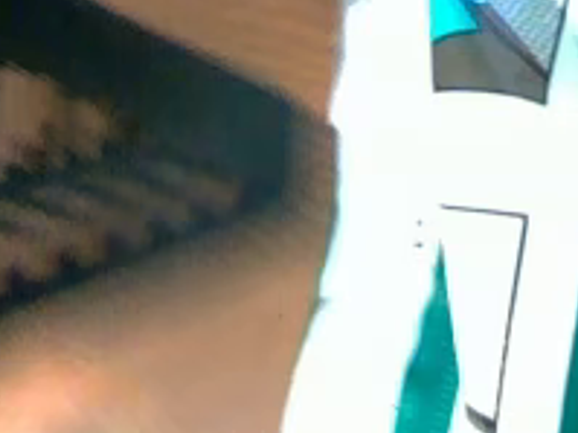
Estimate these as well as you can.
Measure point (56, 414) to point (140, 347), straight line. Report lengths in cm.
9.0
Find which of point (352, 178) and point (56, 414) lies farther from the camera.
point (56, 414)
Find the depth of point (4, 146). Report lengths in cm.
10.2
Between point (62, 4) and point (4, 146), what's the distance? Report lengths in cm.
1.5
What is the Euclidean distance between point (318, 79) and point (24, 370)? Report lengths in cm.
25.1
